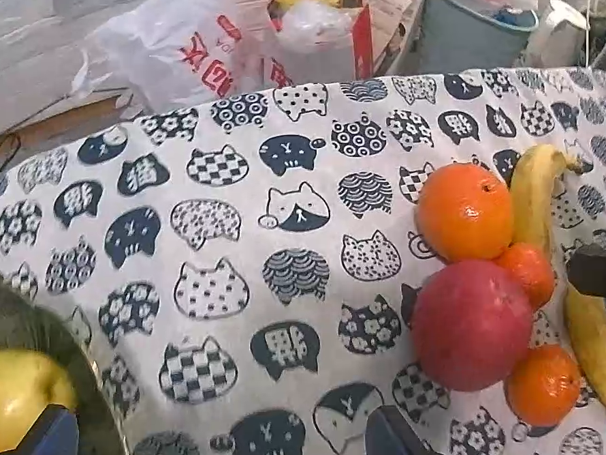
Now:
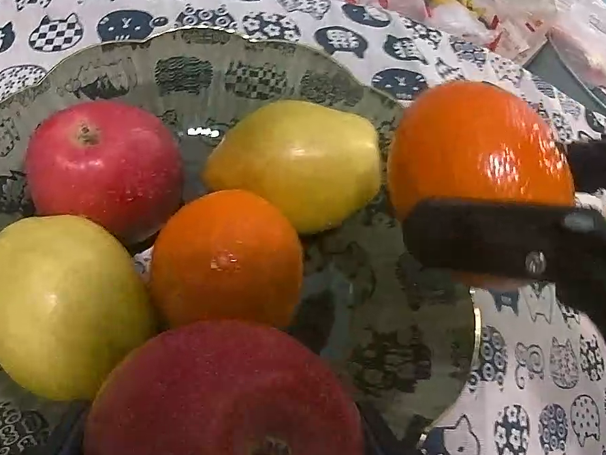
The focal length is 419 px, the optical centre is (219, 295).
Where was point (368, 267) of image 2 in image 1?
out of view
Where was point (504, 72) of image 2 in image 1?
[300, 106]
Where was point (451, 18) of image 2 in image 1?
[302, 20]
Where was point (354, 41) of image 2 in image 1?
[89, 194]
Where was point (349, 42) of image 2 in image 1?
[84, 199]
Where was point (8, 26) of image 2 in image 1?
out of view
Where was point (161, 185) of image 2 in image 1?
out of view
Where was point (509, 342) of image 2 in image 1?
out of view
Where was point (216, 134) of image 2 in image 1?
out of view
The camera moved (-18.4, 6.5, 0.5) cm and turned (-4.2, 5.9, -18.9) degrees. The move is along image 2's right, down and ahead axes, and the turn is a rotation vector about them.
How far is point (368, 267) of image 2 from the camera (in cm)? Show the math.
Same point in image 1: out of view, so can't triangulate
Estimated depth ≈ 20.5 cm
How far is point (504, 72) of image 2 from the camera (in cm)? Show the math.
Same point in image 1: (300, 106)
Lens distortion: too large to triangulate
Estimated depth ≈ 27.6 cm
